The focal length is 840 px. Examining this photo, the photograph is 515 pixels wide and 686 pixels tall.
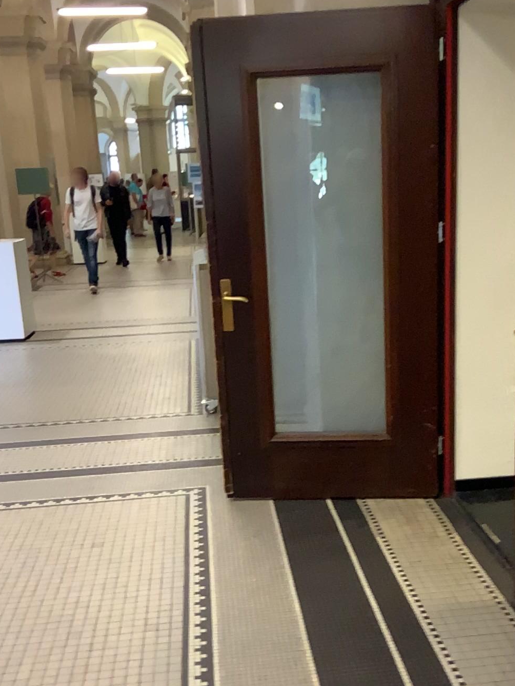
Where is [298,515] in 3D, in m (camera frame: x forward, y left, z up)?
(3.81, -0.19, -0.80)

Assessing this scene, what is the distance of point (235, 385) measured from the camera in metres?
3.88

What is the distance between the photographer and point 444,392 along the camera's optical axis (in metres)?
3.85

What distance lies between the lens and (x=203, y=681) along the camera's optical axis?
2565mm

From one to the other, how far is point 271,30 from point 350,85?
432 millimetres

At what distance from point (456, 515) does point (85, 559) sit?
65.8 inches

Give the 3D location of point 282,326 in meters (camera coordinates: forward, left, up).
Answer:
(4.09, -0.12, 0.08)

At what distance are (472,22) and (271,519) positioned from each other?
2.30m

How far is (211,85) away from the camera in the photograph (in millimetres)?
3679

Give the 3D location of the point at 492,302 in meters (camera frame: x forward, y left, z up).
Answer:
(3.77, -1.07, 0.18)

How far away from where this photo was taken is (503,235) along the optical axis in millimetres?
3694

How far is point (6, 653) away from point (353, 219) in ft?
7.74

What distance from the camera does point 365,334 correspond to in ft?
13.3

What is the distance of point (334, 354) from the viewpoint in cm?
410

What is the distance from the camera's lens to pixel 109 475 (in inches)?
177

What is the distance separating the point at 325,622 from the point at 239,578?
1.58 ft

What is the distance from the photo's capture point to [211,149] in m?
3.74
